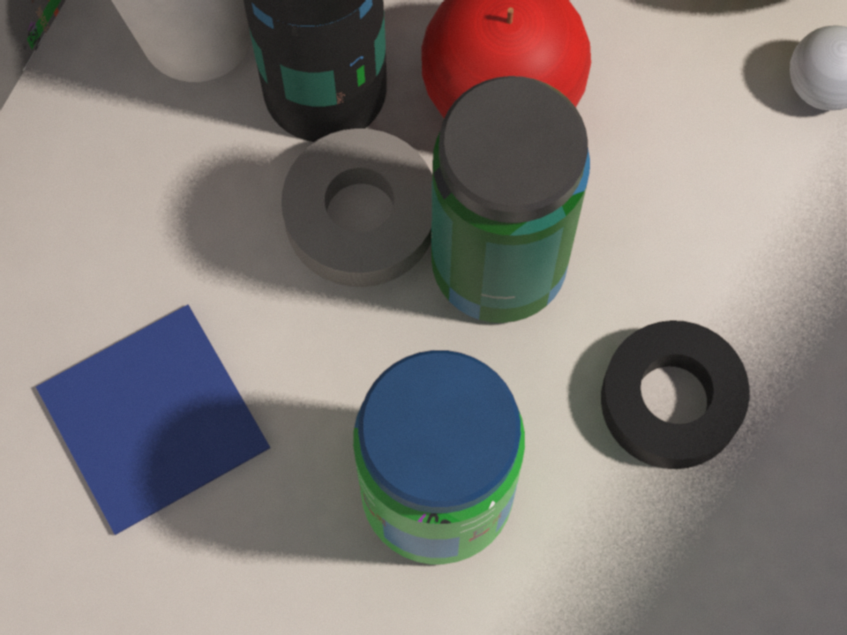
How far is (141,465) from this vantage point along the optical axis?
0.75 metres

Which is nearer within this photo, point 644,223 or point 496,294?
point 496,294

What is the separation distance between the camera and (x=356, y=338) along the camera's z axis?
2.524 ft

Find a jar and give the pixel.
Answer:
(506,197)

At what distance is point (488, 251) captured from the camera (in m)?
0.68

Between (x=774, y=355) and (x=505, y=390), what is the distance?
17.7 cm

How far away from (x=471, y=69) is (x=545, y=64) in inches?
1.28

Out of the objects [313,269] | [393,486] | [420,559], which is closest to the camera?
[393,486]

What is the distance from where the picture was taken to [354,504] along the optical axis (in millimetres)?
745

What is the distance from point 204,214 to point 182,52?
0.248 ft

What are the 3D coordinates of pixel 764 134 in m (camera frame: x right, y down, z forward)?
(0.162, -0.087, 0.802)

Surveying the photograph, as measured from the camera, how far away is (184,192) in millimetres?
792

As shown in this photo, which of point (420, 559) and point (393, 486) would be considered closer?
point (393, 486)

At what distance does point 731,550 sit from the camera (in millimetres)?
738

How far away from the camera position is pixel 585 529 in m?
0.74

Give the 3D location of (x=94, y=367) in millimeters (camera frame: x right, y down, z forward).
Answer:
(-149, 23, 762)

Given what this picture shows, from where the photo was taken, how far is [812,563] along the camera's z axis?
736mm

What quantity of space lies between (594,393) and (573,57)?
0.15 meters
